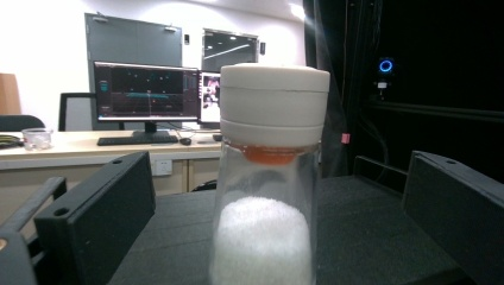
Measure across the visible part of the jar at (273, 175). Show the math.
Physical size ~ 5.2 cm
Endpoints: (219, 172), (317, 179)
Size in the image = sqrt((317 - 219)**2 + (179 - 172)**2) = 98 px
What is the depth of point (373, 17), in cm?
138.5
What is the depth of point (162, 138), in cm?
155.3
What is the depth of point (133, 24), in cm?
271.2
